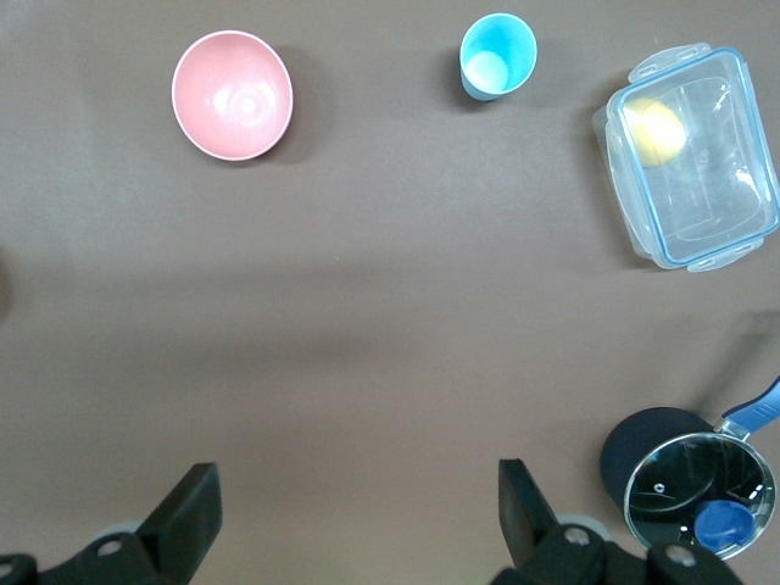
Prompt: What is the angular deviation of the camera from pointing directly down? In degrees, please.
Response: 11

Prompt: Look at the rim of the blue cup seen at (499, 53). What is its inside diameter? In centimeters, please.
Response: 7.2

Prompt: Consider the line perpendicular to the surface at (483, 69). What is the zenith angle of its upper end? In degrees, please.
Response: 2

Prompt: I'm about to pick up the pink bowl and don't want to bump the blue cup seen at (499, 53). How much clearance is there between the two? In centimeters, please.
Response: 19.1

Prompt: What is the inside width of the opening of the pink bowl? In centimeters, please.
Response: 12.7

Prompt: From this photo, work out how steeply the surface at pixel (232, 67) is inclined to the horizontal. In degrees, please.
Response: 27

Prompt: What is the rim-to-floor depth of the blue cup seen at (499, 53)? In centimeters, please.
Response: 5.6

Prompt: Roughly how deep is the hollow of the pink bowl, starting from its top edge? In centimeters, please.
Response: 3.0

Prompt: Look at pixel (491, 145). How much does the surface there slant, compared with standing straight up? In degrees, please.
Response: 90

